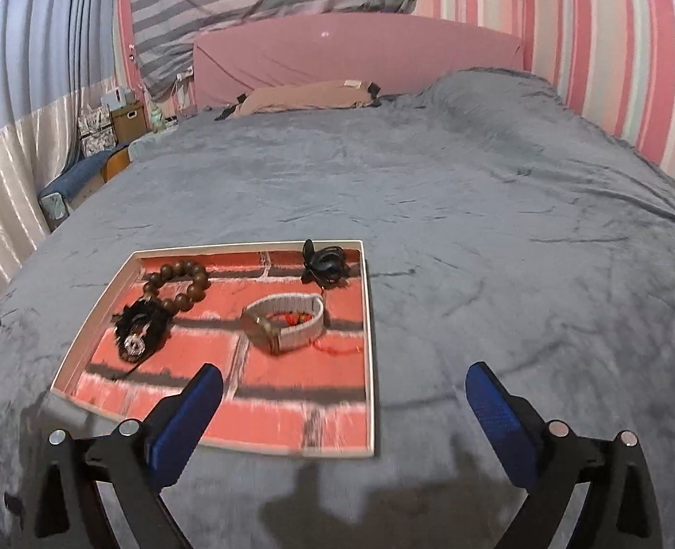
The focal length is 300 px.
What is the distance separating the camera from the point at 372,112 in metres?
1.08

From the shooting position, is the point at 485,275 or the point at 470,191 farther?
the point at 470,191

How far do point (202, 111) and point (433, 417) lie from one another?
1.84 metres

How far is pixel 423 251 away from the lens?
383mm

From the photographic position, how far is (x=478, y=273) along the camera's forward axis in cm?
34.3

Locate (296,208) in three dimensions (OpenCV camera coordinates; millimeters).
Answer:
(-68, -110, 480)

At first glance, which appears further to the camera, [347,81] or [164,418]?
[347,81]

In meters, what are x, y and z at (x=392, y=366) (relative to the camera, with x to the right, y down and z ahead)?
(0.050, 0.083, 0.258)

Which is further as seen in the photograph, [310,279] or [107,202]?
[107,202]

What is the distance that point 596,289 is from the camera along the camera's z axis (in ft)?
0.88

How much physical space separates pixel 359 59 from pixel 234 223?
141.8 centimetres

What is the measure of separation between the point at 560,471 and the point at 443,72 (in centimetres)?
179.1

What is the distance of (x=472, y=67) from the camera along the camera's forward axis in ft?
3.87

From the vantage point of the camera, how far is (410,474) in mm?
180

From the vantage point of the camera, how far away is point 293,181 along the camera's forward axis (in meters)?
0.56

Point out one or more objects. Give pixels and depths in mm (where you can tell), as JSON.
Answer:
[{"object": "white-strapped watch", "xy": [286, 323]}, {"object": "shallow white tray", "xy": [370, 362], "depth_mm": 222}, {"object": "brown wooden bead bracelet", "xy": [178, 285]}]

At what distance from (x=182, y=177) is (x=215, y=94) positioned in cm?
121.1

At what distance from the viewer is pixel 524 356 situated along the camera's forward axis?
0.798ft
